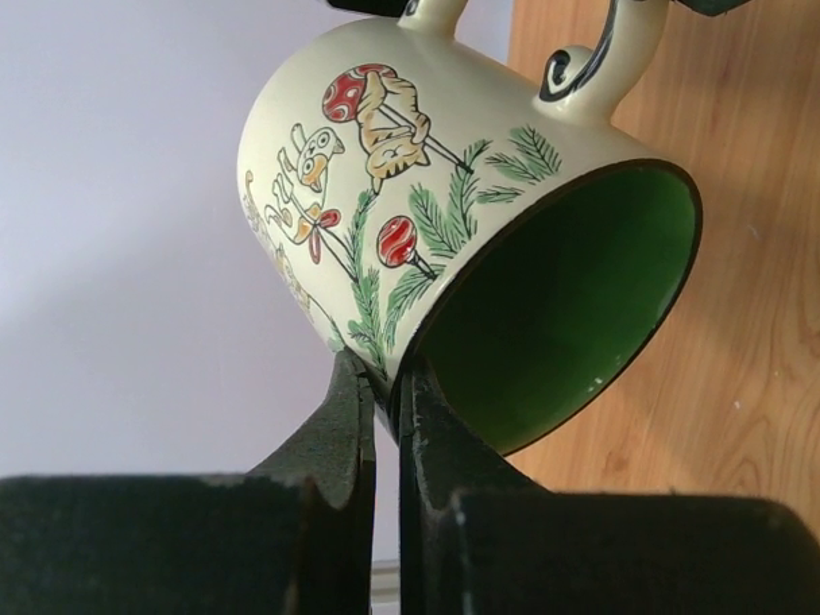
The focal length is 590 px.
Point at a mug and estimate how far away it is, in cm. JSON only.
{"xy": [475, 224], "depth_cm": 11.5}
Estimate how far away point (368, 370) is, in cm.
12.7
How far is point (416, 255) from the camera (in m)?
0.119
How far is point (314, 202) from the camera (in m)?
0.138
